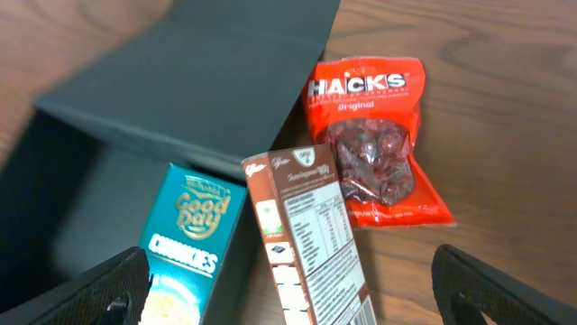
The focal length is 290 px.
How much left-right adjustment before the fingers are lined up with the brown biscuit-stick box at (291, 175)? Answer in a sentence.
Seen from the wrist camera, the brown biscuit-stick box is offset from the fingertips by 0.3 centimeters to the right.
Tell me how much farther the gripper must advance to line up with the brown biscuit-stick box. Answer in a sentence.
Only counting the approach direction, the brown biscuit-stick box is forward of the fingertip plane by 8.8 centimeters.
